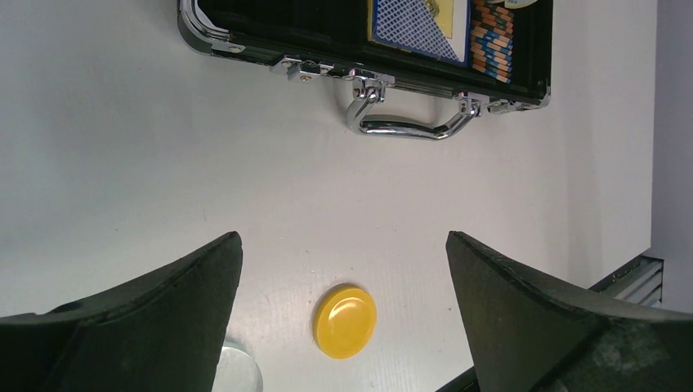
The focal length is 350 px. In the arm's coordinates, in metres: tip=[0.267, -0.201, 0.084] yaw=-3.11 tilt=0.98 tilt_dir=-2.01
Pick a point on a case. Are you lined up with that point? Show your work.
Case: pixel (301, 37)
Going straight down, the gripper lands at: (273, 221)
Error right in the picture ≈ -0.002 m
Error up in the picture ≈ 0.096 m
Picture right, in the arm's axes = (cos(yaw), sin(yaw)) = (cos(-3.11), sin(-3.11)) = (-1.000, -0.032)
Picture up, in the arm's axes = (-sin(yaw), cos(yaw)) = (0.032, -1.000)
Move = error right × picture right + error up × picture up = -0.002 × (-1.000, -0.032) + 0.096 × (0.032, -1.000) = (0.005, -0.096) m
New position = tip + move = (0.267, -0.201) + (0.005, -0.096) = (0.272, -0.297) m
Length of the move = √(0.005² + (-0.096)²) = 0.096 m
Lined up (within 0.02 m)? 0.096 ≥ 0.02, so no
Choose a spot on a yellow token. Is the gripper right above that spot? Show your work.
Yellow token: pixel (345, 314)
Going straight down, the gripper lands at: (273, 221)
Error right in the picture ≈ 0.052 m
Error up in the picture ≈ -0.068 m
Picture right, in the arm's axes = (cos(yaw), sin(yaw)) = (cos(-3.11), sin(-3.11)) = (-1.000, -0.032)
Picture up, in the arm's axes = (-sin(yaw), cos(yaw)) = (0.032, -1.000)
Move = error right × picture right + error up × picture up = 0.052 × (-1.000, -0.032) + (-0.068) × (0.032, -1.000) = (-0.054, 0.066) m
New position = tip + move = (0.267, -0.201) + (-0.054, 0.066) = (0.213, -0.135) m
Length of the move = √((-0.054)² + 0.066²) = 0.085 m
Lined up (within 0.02 m)? 0.085 ≥ 0.02, so no
